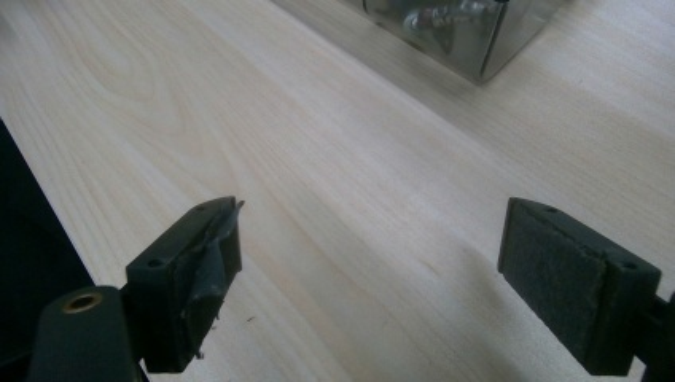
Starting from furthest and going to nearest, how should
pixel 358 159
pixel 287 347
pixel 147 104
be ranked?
1. pixel 147 104
2. pixel 358 159
3. pixel 287 347

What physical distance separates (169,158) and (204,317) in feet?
0.33

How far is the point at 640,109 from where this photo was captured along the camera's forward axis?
5.11 inches

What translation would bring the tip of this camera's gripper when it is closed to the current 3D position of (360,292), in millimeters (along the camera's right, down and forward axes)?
(-1, 28, 6)

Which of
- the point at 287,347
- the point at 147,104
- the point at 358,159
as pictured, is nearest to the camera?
the point at 287,347

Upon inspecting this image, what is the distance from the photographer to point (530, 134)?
132 mm

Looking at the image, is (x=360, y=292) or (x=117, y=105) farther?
(x=117, y=105)

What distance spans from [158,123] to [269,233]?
0.265 feet

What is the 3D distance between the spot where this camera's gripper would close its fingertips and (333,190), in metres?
0.03

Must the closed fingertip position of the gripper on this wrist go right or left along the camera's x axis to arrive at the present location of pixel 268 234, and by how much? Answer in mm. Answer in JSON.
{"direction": "left", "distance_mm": 35}

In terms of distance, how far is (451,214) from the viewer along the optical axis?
0.12 m

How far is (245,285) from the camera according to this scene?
126mm

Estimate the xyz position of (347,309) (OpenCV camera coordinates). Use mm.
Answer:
(4, 40, 117)

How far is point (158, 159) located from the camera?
153 mm

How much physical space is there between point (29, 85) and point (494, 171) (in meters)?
0.24

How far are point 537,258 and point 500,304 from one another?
0.127 feet

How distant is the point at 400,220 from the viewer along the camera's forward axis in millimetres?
126

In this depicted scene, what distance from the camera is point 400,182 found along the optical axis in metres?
0.13

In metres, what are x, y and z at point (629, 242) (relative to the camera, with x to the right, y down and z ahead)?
(0.096, 0.017, 0.112)

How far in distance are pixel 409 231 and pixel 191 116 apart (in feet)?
0.36

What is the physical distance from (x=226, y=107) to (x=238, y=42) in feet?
0.13

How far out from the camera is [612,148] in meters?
0.12

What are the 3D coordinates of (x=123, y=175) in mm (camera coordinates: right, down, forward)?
(-95, -7, 153)

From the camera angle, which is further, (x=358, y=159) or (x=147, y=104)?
(x=147, y=104)

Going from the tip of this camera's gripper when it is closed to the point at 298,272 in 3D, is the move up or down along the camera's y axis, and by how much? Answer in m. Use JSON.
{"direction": "down", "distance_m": 0.023}

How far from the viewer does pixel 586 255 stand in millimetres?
66

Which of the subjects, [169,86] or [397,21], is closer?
[397,21]
